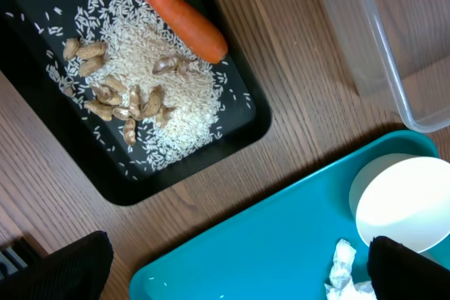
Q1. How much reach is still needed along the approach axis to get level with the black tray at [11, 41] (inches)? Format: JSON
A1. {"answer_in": 7.6}

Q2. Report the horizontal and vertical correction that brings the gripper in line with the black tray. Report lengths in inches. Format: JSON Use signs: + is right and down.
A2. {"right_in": -8.2, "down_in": -2.1}

